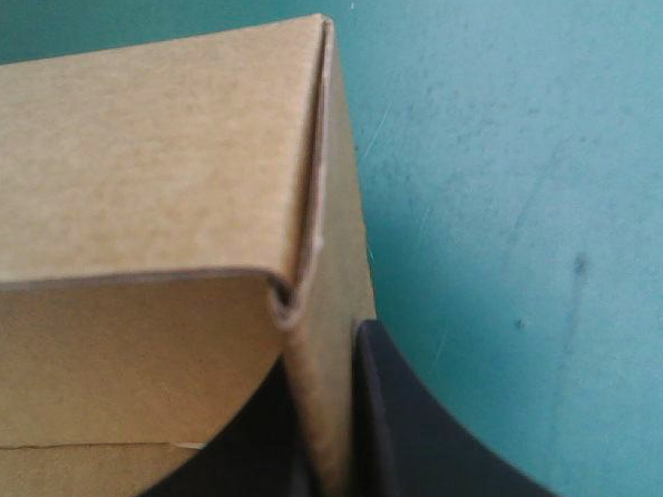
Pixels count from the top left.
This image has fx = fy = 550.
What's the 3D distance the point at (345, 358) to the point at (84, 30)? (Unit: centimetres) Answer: 31.9 cm
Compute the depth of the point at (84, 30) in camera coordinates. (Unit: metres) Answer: 0.332 m
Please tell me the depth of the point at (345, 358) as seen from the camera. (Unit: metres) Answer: 0.098 m
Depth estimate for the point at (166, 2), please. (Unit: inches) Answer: 12.6 in
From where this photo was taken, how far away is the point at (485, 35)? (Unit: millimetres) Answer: 272 mm
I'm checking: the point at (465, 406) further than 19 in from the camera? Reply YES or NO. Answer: NO
